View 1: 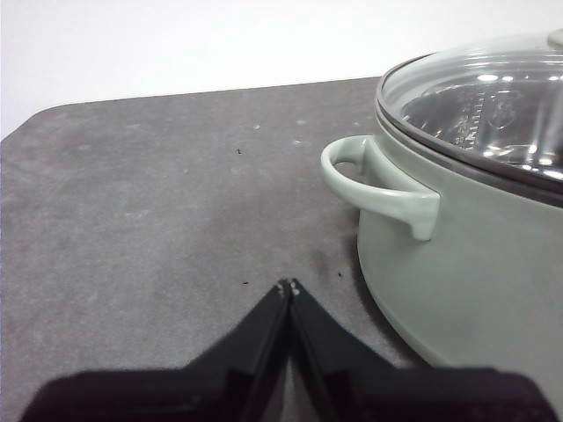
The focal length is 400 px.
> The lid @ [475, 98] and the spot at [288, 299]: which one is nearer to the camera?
spot at [288, 299]
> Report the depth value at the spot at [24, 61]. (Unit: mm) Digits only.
666
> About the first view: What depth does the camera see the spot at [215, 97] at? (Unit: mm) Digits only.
694
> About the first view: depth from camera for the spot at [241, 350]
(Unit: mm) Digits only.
86
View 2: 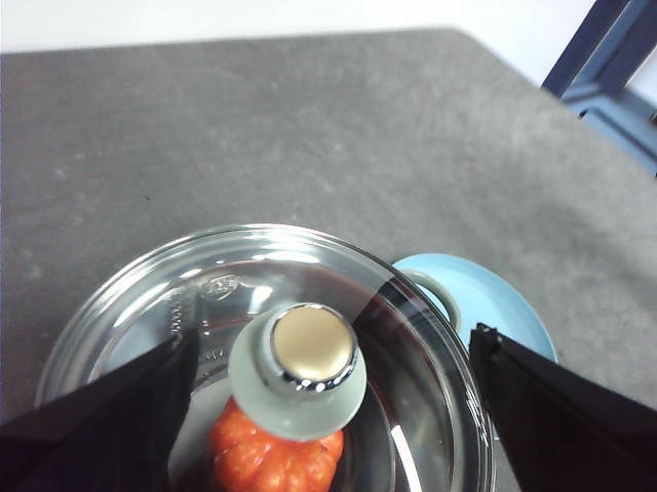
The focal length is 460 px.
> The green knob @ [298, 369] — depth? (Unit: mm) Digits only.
209
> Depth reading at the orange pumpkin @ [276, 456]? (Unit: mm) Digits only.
249
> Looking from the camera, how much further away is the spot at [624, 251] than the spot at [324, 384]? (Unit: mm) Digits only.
461
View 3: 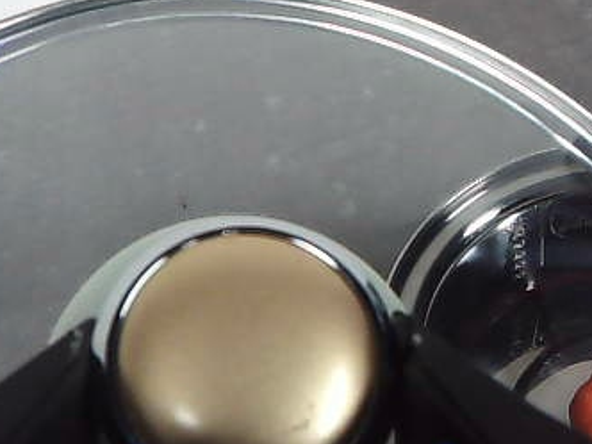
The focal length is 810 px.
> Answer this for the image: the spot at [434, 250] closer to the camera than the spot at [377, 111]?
yes
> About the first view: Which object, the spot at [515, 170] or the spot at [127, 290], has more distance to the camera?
spot at [127, 290]
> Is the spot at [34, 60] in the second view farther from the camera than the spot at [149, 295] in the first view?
yes
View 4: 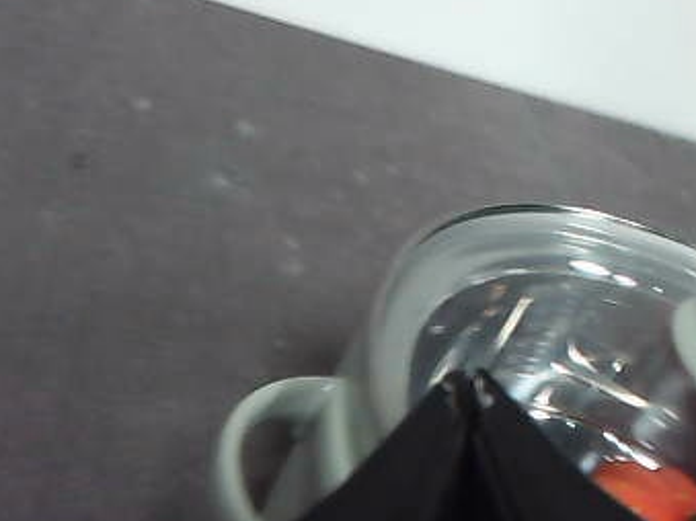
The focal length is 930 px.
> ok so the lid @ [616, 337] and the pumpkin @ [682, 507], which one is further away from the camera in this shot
lid
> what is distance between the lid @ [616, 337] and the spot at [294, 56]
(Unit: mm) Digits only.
429
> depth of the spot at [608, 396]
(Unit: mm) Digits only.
380
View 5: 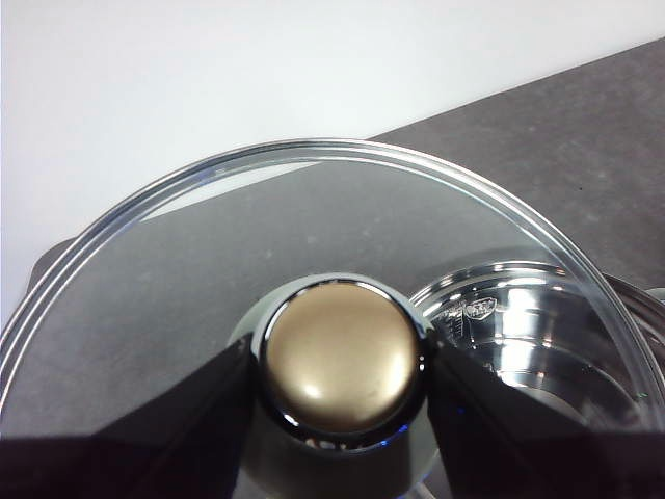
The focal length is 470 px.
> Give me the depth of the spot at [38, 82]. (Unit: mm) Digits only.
625
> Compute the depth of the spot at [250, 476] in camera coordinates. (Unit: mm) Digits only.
114
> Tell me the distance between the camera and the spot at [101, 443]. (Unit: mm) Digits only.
60
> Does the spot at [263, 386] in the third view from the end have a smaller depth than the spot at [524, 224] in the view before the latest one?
yes
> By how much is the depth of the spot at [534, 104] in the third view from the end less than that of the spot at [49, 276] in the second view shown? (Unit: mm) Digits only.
212
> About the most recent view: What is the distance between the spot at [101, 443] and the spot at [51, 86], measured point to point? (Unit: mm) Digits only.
717
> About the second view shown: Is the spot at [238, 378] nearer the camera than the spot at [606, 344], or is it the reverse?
spot at [238, 378]
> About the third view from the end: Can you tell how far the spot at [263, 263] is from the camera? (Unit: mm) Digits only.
118
